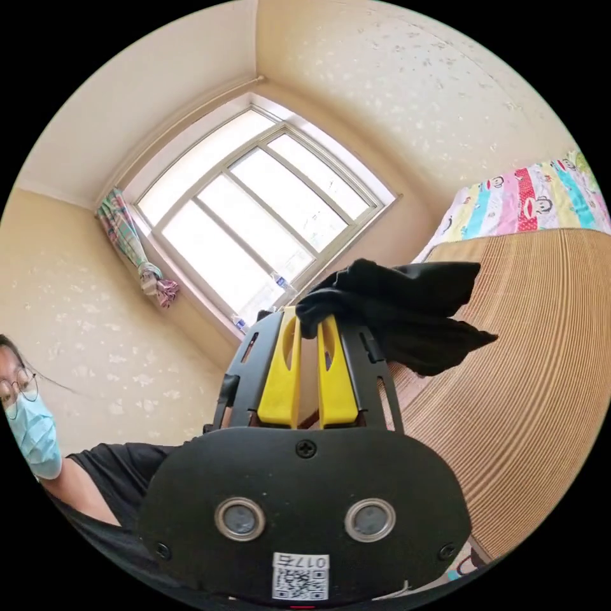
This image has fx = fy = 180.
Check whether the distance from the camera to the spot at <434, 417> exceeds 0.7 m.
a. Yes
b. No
b
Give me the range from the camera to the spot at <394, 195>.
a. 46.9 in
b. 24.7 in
a
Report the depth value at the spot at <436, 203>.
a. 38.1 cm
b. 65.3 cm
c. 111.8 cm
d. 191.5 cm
c
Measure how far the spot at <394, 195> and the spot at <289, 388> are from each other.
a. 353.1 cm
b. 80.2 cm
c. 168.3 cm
c
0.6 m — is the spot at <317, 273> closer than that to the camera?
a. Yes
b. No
b
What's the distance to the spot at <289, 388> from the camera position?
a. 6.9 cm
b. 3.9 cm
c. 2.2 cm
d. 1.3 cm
a
